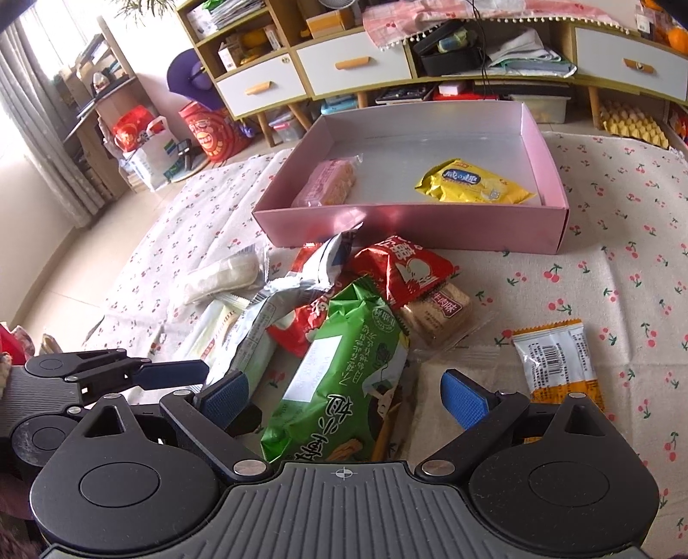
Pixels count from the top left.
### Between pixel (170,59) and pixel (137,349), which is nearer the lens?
pixel (137,349)

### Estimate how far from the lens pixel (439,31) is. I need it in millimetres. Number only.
661

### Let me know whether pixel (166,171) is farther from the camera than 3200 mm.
no

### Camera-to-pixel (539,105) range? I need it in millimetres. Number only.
765

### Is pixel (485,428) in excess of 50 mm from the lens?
yes

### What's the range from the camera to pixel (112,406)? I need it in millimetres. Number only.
70

